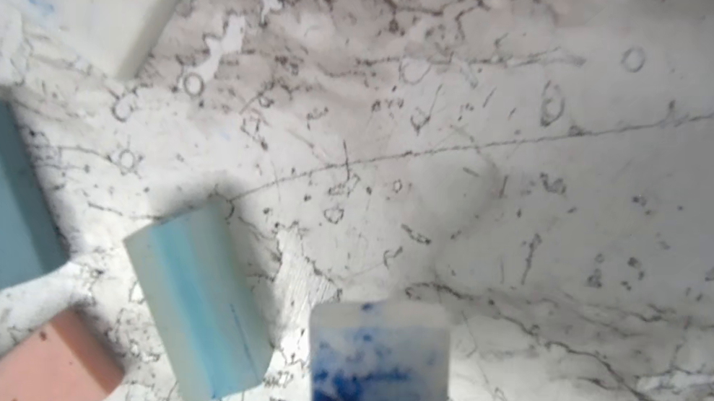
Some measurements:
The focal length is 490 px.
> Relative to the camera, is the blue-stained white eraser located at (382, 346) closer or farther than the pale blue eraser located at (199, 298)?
closer
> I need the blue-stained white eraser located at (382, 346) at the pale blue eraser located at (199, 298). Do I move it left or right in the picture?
left
